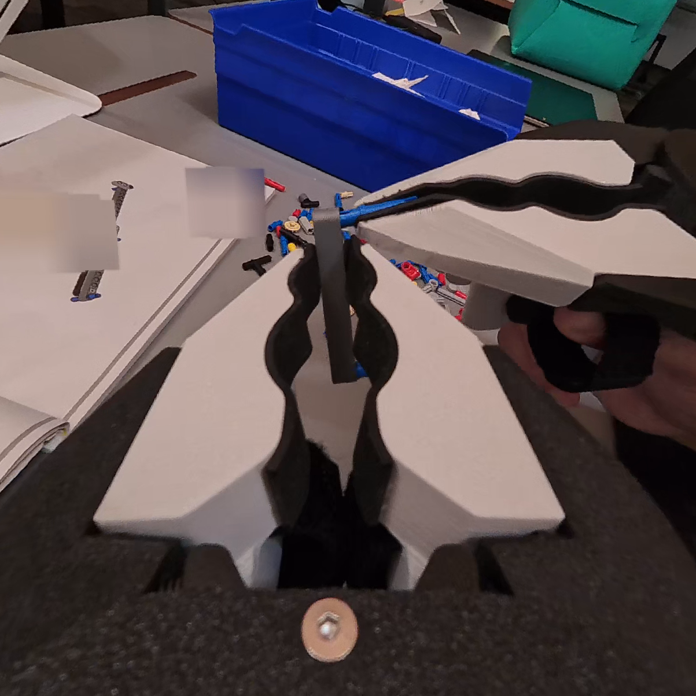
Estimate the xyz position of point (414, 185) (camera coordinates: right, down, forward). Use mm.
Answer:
(19, -49, 132)

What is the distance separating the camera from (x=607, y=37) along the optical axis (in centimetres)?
103.1

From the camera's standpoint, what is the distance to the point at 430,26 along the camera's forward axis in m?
1.12

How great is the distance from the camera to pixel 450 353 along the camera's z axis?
0.314 feet

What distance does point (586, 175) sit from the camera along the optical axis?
147 millimetres

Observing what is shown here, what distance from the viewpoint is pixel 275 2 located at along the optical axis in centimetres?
45.5

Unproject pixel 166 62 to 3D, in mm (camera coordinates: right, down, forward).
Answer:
(-222, -352, 532)

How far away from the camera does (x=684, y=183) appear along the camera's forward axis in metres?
0.15

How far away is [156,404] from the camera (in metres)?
0.08

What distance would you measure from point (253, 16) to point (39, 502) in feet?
1.67

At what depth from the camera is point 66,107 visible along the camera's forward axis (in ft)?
1.30

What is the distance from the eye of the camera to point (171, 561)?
2.46 inches

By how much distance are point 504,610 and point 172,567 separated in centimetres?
4.1

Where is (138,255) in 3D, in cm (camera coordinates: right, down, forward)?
(-13.8, -6.3, 29.8)
